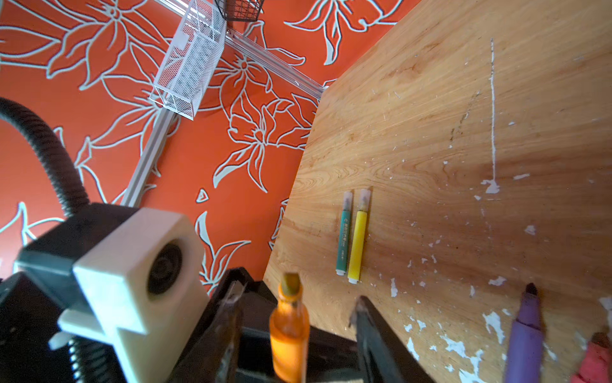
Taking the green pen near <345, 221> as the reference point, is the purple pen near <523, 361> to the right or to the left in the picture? right
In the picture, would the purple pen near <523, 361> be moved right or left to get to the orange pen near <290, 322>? left
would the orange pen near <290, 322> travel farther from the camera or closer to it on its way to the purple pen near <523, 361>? farther
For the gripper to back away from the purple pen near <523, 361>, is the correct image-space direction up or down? up
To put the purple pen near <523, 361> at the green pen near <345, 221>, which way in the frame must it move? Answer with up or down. up
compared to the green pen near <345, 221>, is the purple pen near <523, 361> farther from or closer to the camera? closer
